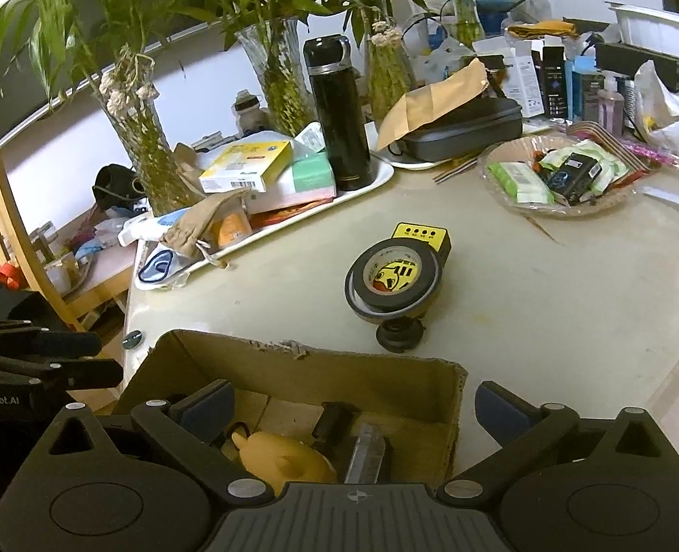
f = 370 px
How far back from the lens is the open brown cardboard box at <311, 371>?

About 25.2cm.

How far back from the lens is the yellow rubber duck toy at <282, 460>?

About 19.6cm.

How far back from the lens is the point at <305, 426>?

About 27.1cm.

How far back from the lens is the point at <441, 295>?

About 35.4cm.

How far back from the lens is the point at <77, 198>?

About 96.7cm.

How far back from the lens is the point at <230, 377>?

About 30.2cm.

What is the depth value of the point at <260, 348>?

About 25.4cm.

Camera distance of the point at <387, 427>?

About 25.2cm.

